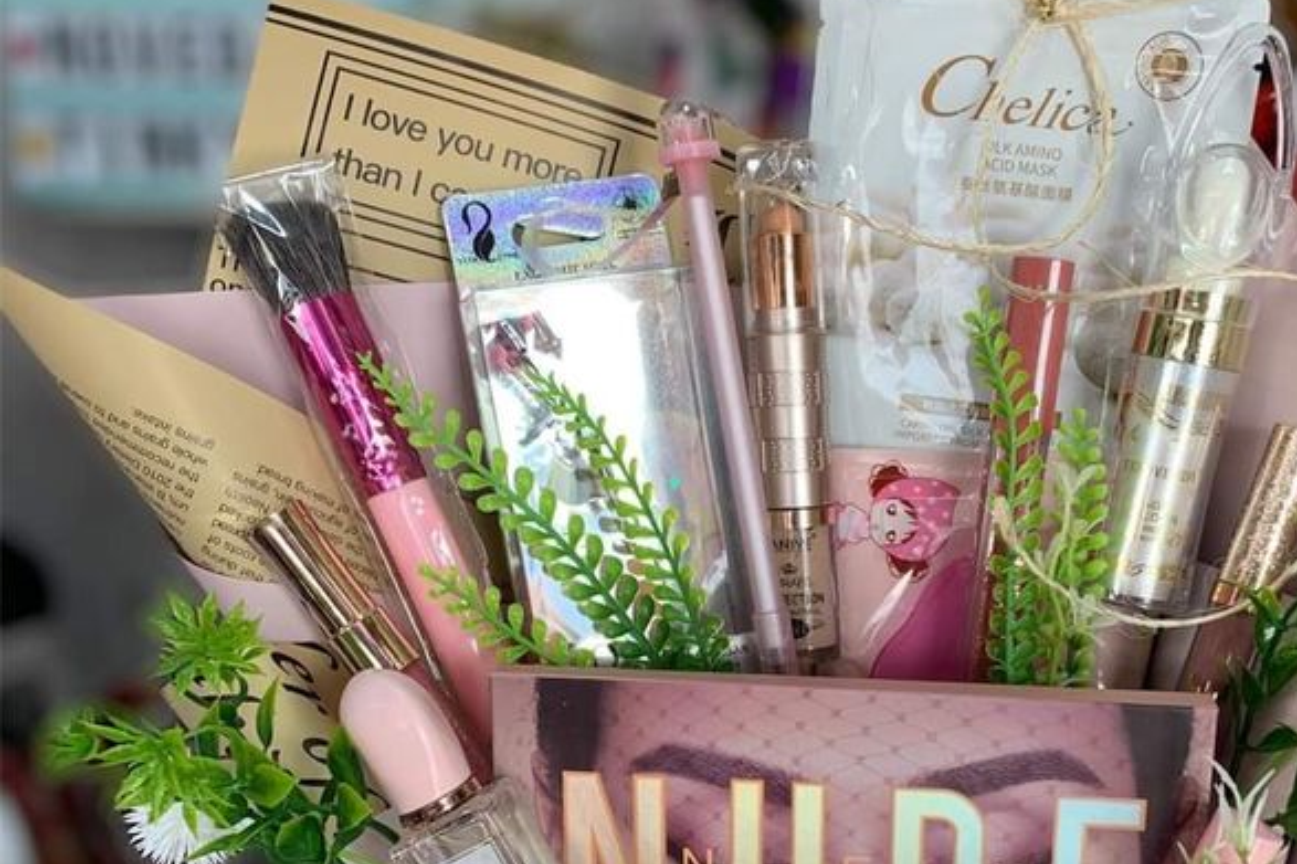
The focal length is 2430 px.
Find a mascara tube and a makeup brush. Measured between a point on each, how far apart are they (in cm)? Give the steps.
Mascara tube: at (787, 383), depth ≈ 67.1 cm
Makeup brush: at (352, 401), depth ≈ 67.6 cm
Difference in the image plane ≈ 12.1 cm
Depth difference = 67.6 - 67.1 = 0.5 cm
Distance = √(difference in the image plane² + depth difference²) = √(12.1² + 0.5²) = 12.1 cm
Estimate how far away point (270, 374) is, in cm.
69.4
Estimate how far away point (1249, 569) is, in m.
0.66
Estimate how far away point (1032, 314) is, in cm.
66.6
